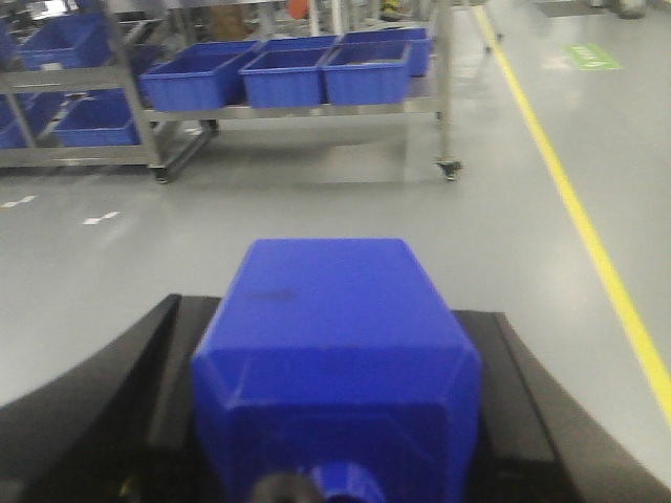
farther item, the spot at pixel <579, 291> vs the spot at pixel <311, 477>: the spot at pixel <579, 291>
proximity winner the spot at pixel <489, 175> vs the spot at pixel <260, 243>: the spot at pixel <260, 243>
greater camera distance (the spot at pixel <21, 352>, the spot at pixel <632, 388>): the spot at pixel <21, 352>
